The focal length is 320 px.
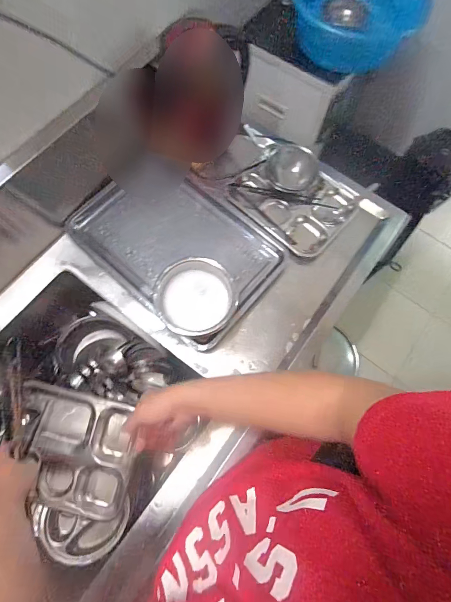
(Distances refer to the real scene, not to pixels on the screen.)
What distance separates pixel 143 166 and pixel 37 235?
0.35 meters

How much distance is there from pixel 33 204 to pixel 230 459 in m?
0.78

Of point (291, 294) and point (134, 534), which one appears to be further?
point (291, 294)

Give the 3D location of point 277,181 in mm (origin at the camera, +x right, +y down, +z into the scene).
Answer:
(135, -314, 829)

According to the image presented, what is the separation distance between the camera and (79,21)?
645mm

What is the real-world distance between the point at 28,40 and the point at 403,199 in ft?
3.74

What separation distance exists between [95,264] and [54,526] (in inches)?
23.83

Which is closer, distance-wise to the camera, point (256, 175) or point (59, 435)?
point (59, 435)

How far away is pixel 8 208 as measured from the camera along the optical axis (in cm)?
77.9

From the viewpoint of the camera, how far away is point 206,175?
836 mm

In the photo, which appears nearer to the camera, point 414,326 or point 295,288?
point 295,288

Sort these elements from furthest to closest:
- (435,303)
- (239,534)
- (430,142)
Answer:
(435,303) → (430,142) → (239,534)

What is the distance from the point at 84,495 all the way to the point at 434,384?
5.319 feet

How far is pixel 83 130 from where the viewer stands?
803mm

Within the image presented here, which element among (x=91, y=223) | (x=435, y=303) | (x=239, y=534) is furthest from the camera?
(x=435, y=303)

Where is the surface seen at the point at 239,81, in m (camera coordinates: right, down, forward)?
(0.033, -0.528, 0.761)

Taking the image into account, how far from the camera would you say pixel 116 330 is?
881 millimetres

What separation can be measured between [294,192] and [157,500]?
2.543 feet

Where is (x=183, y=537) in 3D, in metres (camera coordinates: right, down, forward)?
(-0.045, 0.255, 0.340)

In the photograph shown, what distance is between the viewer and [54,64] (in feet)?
1.89

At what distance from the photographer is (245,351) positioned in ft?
2.35

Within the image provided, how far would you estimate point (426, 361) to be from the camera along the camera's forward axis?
1605mm

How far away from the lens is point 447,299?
1.60 meters
